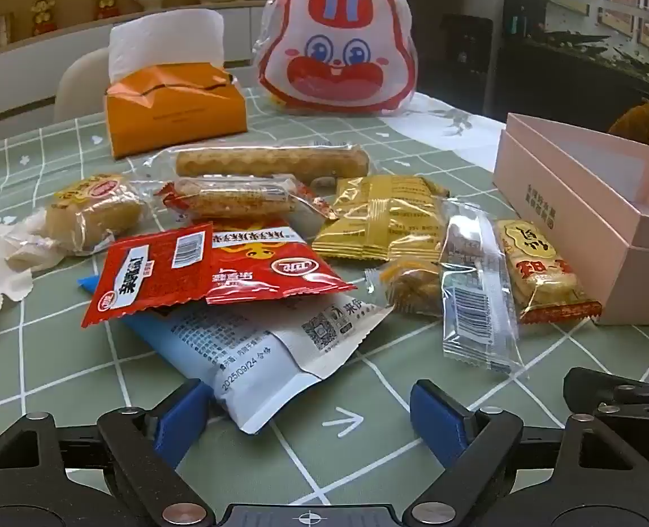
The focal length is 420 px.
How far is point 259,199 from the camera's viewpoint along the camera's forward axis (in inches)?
9.25

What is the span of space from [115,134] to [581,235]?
41.6cm

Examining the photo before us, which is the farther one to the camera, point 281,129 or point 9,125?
point 9,125

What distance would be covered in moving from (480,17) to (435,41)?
0.351 metres

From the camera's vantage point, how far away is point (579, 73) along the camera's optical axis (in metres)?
1.617

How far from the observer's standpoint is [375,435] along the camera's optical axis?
5.71 inches

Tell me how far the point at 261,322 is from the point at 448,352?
0.257 ft

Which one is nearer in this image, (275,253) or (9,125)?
(275,253)

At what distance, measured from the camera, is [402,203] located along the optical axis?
0.251 metres

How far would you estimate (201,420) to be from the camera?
0.132 m

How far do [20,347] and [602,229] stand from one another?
0.311 m

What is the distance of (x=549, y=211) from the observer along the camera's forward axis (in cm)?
25.6

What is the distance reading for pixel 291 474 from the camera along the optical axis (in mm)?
130

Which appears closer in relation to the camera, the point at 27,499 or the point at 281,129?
the point at 27,499

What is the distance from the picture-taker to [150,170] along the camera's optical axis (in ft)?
1.182

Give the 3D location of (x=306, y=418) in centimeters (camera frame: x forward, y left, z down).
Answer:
(15.1, 0.6, 5.8)

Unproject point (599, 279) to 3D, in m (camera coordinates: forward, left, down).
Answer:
(0.196, -0.151, 0.006)
